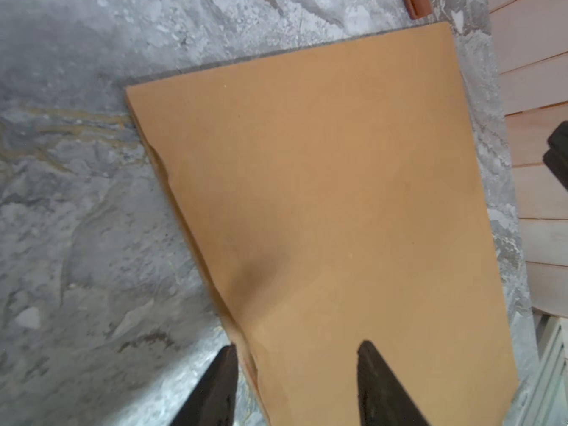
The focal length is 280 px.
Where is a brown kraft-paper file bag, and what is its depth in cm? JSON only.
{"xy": [311, 151], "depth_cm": 13.7}
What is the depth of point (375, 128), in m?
0.165
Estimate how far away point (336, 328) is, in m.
0.146
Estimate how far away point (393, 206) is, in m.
0.175
